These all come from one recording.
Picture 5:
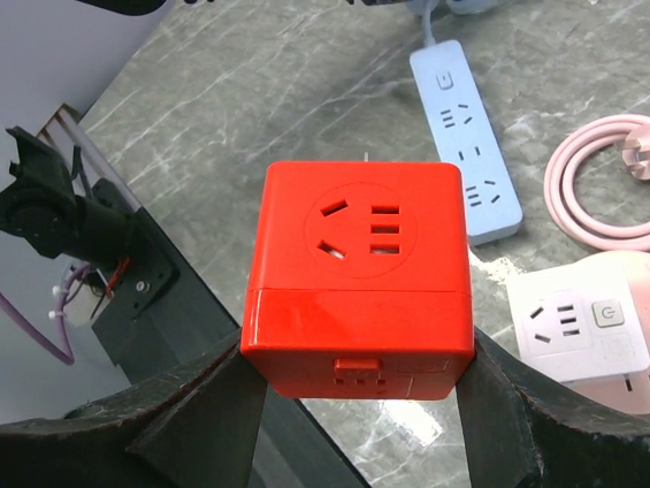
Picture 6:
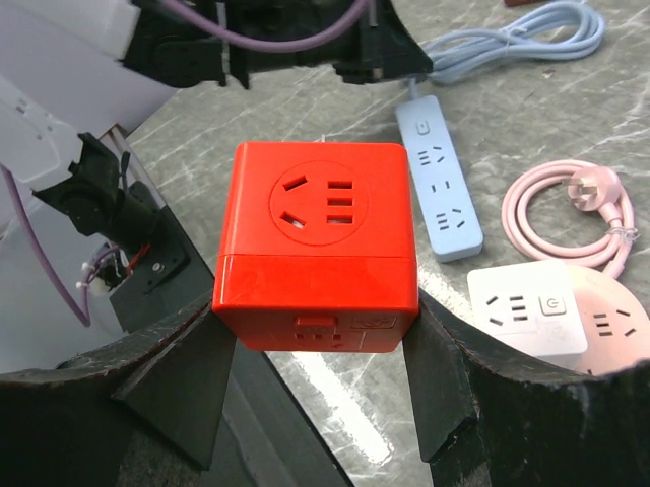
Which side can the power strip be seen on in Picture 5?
Right.
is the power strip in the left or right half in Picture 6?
Right.
